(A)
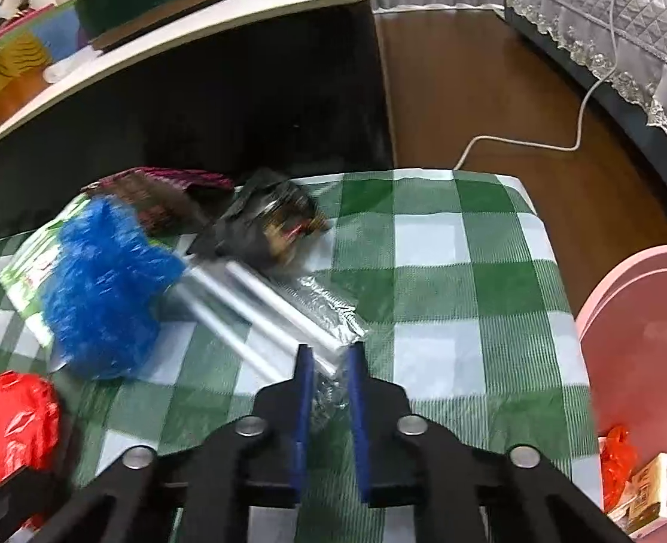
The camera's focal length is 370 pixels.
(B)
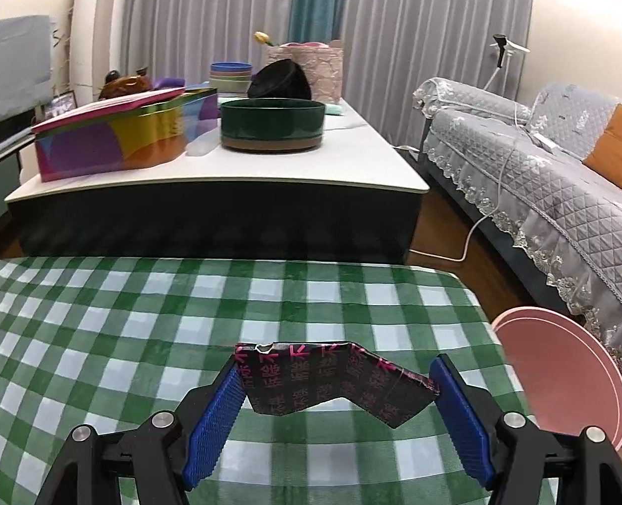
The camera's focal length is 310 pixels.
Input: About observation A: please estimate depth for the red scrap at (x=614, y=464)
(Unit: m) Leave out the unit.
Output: 0.240
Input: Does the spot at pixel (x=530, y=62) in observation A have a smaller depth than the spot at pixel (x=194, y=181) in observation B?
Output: No
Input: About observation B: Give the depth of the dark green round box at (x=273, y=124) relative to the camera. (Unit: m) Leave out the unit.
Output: 0.344
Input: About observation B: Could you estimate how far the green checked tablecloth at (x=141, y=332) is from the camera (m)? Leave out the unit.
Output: 0.248
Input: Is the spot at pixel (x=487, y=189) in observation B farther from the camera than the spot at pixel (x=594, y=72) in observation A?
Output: Yes
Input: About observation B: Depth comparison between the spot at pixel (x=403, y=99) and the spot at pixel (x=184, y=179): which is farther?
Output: spot at pixel (x=403, y=99)
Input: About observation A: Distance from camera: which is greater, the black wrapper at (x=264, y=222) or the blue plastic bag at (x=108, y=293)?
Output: black wrapper
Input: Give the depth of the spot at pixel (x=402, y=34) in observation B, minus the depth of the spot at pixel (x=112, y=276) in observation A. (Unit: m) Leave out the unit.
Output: 1.560
